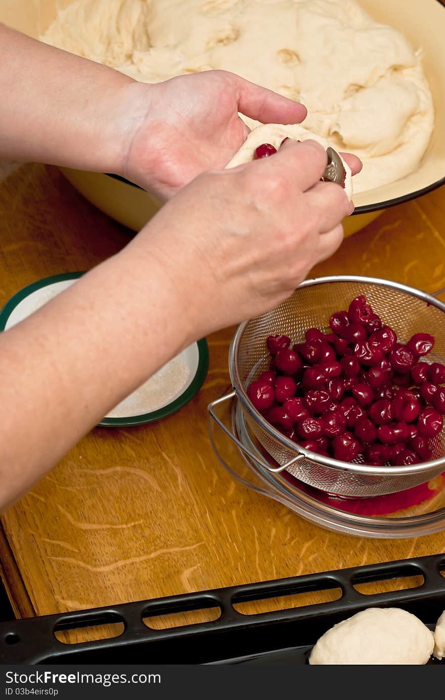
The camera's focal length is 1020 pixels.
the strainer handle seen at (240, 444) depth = 586 mm
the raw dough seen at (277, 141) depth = 557 mm
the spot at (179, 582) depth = 549 mm
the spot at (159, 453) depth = 605 mm
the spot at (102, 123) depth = 565 mm
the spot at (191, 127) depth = 570 mm
